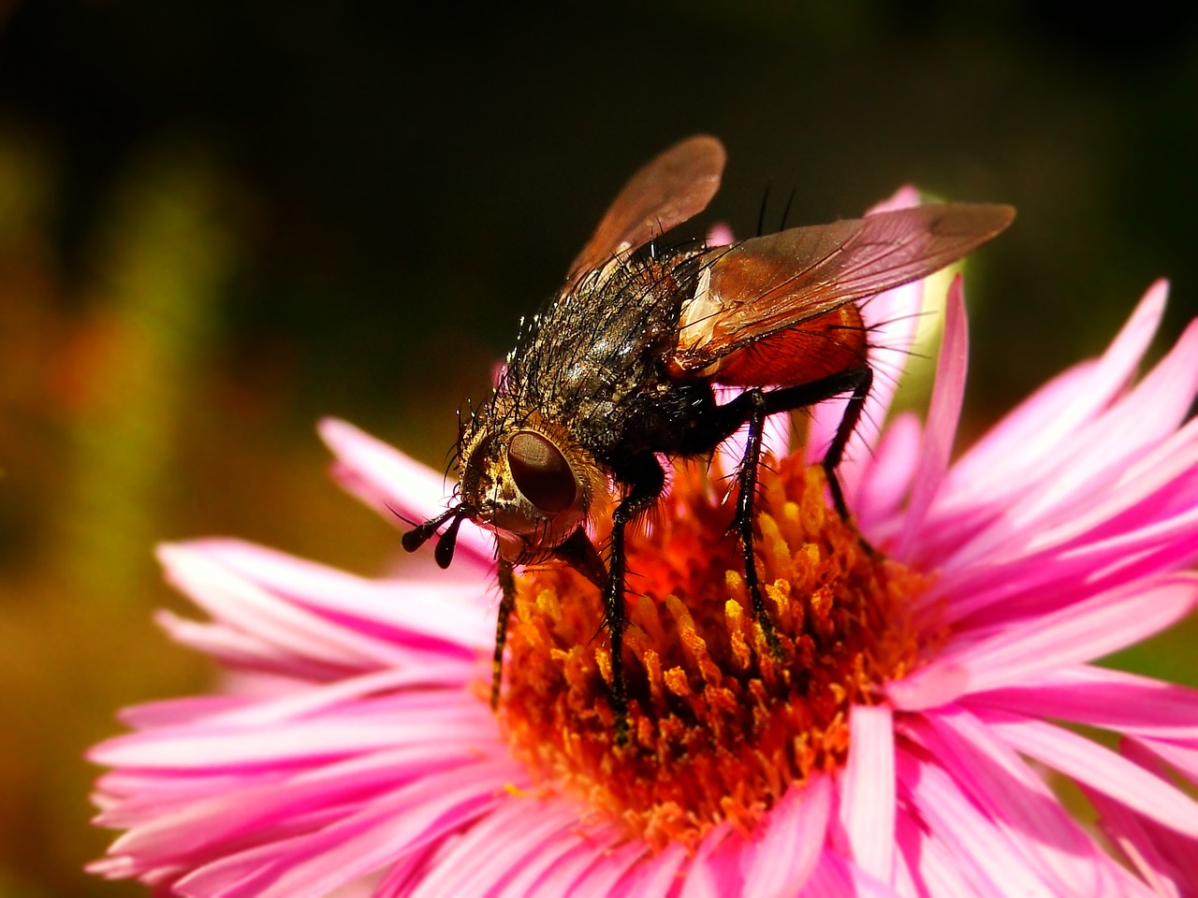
### Estimate the physical length of the fly from the picture.
about 0.014 m

### Q: distance between the fly at 671,367 and the flower center at 706,661?
about 0.006 m

### Could you estimate how far the pink petal at 367,597 is from the camera?
about 0.046 m

